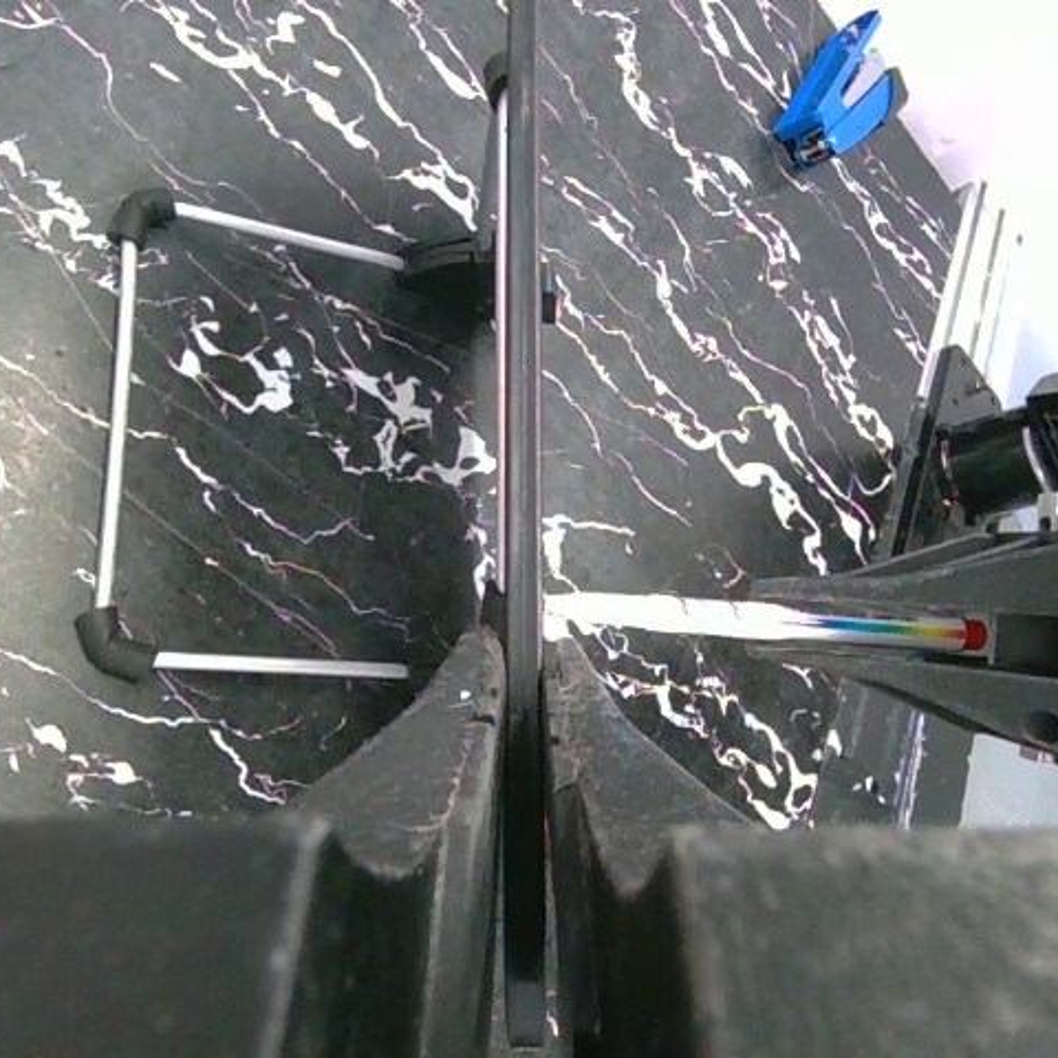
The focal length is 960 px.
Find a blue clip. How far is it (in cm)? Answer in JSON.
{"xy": [847, 98], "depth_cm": 59.9}
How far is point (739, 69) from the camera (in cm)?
56.7
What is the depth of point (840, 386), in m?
0.559
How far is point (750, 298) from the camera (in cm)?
52.1
